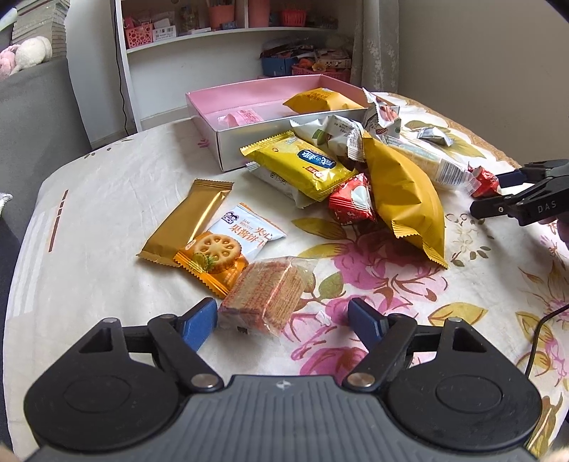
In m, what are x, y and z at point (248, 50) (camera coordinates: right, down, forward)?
(-0.166, -0.931, 1.034)

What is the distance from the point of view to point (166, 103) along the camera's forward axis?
1.03 metres

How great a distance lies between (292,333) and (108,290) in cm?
13.7

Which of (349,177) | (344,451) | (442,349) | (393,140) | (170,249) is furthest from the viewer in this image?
(393,140)

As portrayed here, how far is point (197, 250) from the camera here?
7.01 inches

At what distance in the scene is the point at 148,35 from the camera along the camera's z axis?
2.162 ft

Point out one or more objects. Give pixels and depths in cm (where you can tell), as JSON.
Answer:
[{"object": "clear-wrapped wafer biscuit", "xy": [265, 297]}, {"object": "yellow packet", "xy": [322, 100], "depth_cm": 31.0}, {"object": "pink packet", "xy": [240, 117], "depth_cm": 29.5}, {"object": "floral tablecloth", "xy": [107, 185], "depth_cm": 25.4}]

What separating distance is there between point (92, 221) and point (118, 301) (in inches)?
4.35

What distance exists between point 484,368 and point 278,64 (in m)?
1.29

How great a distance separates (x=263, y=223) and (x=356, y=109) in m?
0.19

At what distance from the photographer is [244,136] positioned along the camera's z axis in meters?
0.24

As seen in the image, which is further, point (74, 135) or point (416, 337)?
point (74, 135)

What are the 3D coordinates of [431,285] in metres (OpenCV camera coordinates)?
(0.108, 0.032, 0.170)

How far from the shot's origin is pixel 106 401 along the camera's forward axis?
0.04 meters

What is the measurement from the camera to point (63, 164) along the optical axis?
53.0 centimetres

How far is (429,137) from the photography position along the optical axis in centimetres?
33.7

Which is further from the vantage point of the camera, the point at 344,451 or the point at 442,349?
the point at 442,349

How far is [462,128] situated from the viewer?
0.42 metres
